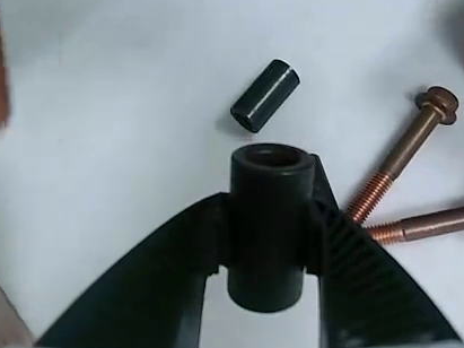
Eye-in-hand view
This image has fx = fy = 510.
Q: What's the loose sleeve @ x=265, y=94's width?
A: 0.017 m.
Q: Looking at this picture, how long is the loose sleeve @ x=265, y=94?
(a) 0.038 m
(b) 0.058 m
(c) 0.016 m
(d) 0.025 m
A: a
Q: From the loose sleeve @ x=265, y=94, how far is the black sleeve @ x=272, y=176?
(a) 0.013 m
(b) 0.059 m
(c) 0.028 m
(d) 0.125 m
A: d
Q: What's the depth to the loose sleeve @ x=265, y=94?
(a) 0.431 m
(b) 0.134 m
(c) 0.240 m
A: c
